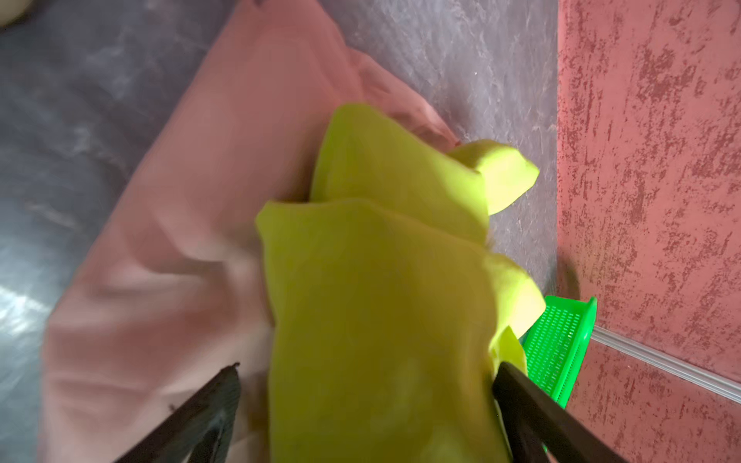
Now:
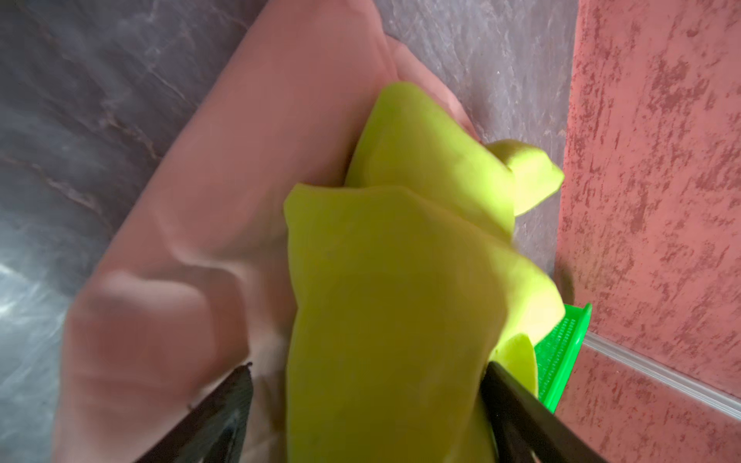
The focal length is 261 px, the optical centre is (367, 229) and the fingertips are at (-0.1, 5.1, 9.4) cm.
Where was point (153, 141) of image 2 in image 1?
[125, 163]
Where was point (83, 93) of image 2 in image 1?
[57, 123]
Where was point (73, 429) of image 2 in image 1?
[54, 430]
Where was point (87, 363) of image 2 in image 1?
[68, 368]
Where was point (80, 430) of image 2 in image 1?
[62, 430]
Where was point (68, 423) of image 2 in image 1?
[49, 425]
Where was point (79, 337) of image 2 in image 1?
[59, 343]
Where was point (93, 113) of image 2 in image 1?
[67, 141]
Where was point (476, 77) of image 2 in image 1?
[452, 79]
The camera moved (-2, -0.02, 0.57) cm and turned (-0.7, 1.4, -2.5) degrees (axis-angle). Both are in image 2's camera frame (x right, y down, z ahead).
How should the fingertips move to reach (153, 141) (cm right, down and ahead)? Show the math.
In image 1: (125, 163)
Lens distortion: small
Corrected for the turn = (125, 163) rotated by (0.7, -1.4, 2.5) degrees = (115, 147)
Disparity in x = 115 − 153 = -38 px
Pixels from centre = 115 − 367 = -252 px
Depth = (focal length × move right − pixels from centre × move ahead) / disparity = (261 × (-2) − (-252) × 0.57) / (-38) = (-522 − (-143.64)) / (-38) = -378.36 / (-38) = 10.0 cm
Right of the camera ≈ -8.2 cm
Down from the camera ≈ -3.1 cm
Offset = (right, down, depth) − fingertips = (-8.2, -3.1, 10.0) − (-0.1, 5.1, 9.4) = (-8.1, -8.2, 0.6) cm
Is that point where the fingertips would close? no
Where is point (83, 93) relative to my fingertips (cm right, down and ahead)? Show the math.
In image 1: (57, 123)
Lens distortion: small
Corrected for the turn = (57, 123) rotated by (0.7, -1.4, 2.5) degrees = (45, 102)
Disparity in x = 45 − 83 = -38 px
Pixels from centre = 45 − 367 = -322 px
Depth = (focal length × move right − pixels from centre × move ahead) / disparity = (261 × (-2) − (-322) × 0.57) / (-38) = (-522 − (-183.54)) / (-38) = -338.46 / (-38) = 8.9 cm
Right of the camera ≈ -9.7 cm
Down from the camera ≈ -4.4 cm
Offset = (right, down, depth) − fingertips = (-9.7, -4.4, 8.9) − (-0.1, 5.1, 9.4) = (-9.6, -9.5, -0.5) cm
Is that point where the fingertips would close? no
